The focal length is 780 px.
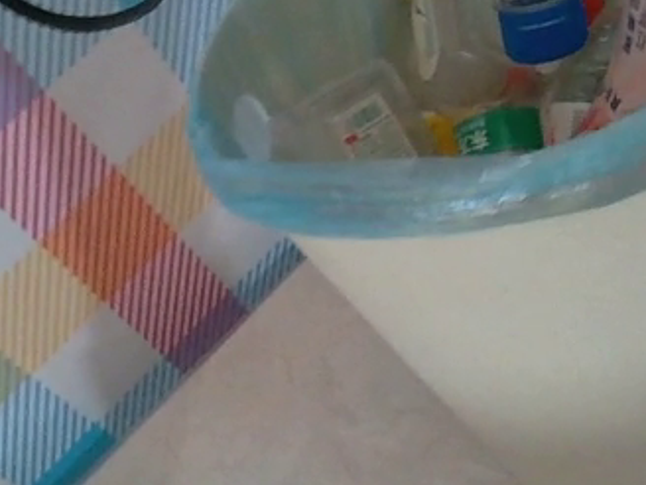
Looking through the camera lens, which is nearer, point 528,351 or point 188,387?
point 528,351

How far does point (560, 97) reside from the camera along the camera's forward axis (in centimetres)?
34.1

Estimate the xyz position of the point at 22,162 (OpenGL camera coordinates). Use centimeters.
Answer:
(-23.2, 6.2, -58.0)

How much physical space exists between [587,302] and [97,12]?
0.462 meters

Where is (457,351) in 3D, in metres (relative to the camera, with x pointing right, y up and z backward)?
(0.045, -0.037, -0.268)

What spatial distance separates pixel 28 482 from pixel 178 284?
0.225 metres

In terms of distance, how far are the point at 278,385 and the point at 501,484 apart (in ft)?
0.648

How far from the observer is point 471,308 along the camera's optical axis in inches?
9.37

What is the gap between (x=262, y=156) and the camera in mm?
336

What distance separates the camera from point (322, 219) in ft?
0.738

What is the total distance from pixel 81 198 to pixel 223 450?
0.230 metres

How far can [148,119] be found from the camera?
625 millimetres

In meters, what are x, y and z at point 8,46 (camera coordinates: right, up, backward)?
(-0.228, 0.143, -0.542)

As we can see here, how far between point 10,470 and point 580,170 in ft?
2.072

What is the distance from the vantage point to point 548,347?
251mm

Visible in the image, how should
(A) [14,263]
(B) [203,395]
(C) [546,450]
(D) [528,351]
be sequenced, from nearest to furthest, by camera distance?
(D) [528,351], (C) [546,450], (A) [14,263], (B) [203,395]

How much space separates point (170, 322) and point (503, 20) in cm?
49.9

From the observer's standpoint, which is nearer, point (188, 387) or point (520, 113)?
point (520, 113)

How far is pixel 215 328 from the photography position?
744 mm

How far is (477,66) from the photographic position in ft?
1.165

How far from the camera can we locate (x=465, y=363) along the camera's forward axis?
274mm

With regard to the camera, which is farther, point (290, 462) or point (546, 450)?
point (290, 462)

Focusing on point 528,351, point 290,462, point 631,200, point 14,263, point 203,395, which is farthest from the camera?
point 203,395
